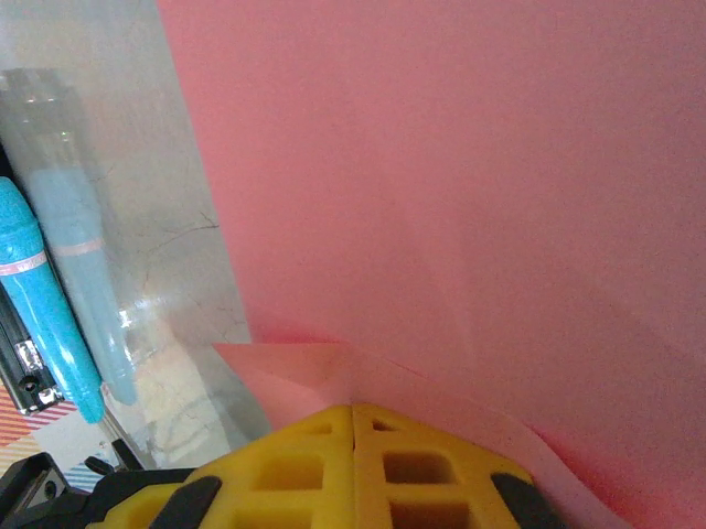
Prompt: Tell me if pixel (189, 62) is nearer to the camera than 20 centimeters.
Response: yes

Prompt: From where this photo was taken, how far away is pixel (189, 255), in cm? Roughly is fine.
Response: About 13 centimeters from the camera.

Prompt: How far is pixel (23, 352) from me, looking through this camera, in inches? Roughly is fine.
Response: That's 15 inches.

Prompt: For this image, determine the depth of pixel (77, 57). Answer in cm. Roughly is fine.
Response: 15 centimeters.

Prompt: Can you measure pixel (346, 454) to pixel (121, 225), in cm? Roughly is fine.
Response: ~15 centimeters

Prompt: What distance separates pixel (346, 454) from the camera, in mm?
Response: Roughly 69 millimeters.

